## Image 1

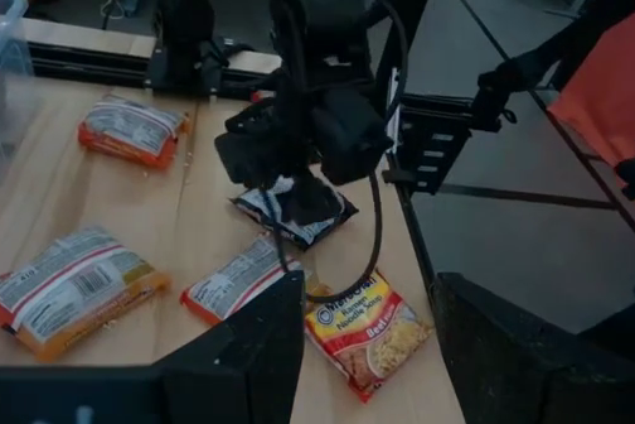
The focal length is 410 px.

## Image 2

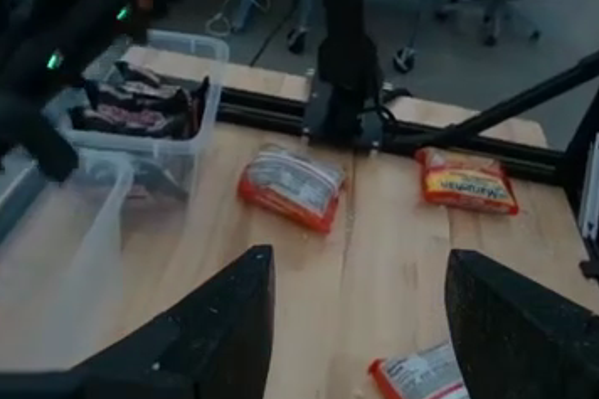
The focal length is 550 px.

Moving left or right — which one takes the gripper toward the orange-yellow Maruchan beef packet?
Right

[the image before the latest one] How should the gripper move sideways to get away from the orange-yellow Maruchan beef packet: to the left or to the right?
Right

